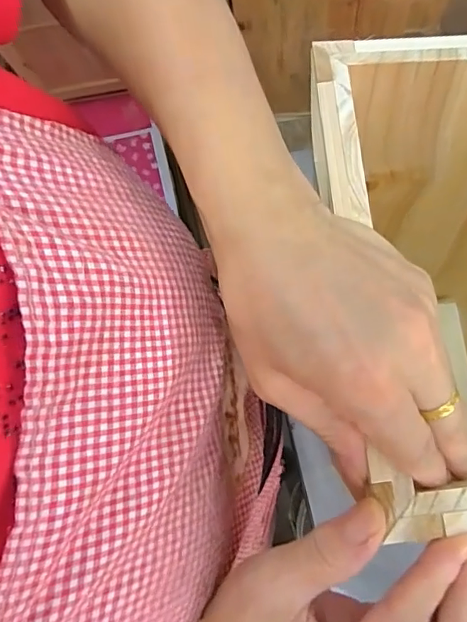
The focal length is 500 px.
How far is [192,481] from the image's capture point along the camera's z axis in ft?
0.749

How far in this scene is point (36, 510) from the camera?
17.4 cm

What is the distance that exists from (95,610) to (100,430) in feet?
0.212

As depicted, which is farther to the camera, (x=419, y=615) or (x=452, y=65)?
(x=452, y=65)

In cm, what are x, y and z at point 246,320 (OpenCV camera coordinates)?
(0.7, 0.3, 20.2)

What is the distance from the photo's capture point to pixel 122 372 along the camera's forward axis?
0.653 ft

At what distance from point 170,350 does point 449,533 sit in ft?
0.452

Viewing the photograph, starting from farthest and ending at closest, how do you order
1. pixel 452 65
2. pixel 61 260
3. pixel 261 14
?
pixel 261 14 > pixel 452 65 > pixel 61 260

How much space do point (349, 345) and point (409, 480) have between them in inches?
3.04

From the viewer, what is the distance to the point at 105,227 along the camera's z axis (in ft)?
0.671

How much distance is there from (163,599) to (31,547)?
0.068 meters

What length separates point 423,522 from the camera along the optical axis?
20.1cm

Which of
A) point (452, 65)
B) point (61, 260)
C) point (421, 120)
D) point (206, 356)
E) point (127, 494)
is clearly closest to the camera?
point (61, 260)

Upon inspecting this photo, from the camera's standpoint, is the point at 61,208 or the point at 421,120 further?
the point at 421,120

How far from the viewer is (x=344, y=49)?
0.887 ft

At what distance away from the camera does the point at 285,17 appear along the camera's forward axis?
627 millimetres

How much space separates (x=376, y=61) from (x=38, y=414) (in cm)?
24.2

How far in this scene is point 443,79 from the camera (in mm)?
274

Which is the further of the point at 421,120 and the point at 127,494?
the point at 421,120

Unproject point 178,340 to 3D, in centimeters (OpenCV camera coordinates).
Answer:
(-2.1, 1.2, 21.9)

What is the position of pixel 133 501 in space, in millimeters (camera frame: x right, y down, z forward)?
(-36, 72, 202)

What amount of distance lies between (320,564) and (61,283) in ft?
0.487

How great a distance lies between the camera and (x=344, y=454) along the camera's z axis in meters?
0.216
